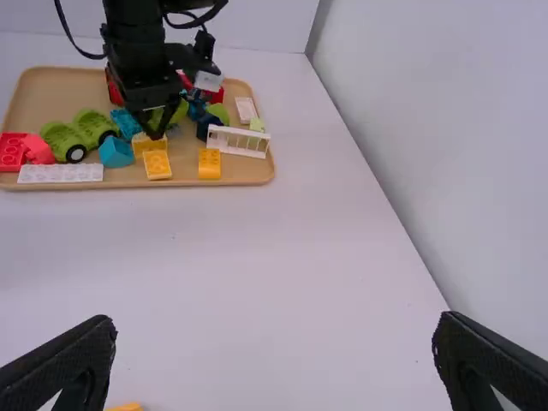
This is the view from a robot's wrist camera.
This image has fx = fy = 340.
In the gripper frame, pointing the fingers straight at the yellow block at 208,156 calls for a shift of 0.101 meters to the left and 0.073 meters down.
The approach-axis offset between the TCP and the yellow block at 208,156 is 0.410 meters.
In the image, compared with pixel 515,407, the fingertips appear higher.
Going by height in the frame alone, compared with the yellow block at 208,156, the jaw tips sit lower.
